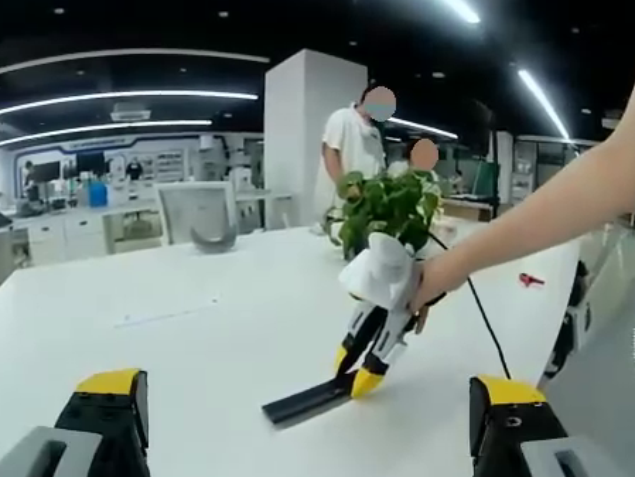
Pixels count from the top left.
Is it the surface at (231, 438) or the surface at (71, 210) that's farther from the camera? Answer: The surface at (71, 210)
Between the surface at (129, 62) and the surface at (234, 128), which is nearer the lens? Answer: The surface at (129, 62)
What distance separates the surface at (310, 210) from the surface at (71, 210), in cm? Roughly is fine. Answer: 250 centimeters
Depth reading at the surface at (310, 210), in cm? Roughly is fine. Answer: 316 centimeters
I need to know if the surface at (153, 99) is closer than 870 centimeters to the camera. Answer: Yes
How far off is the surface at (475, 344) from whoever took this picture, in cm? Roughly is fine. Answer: 44 centimeters
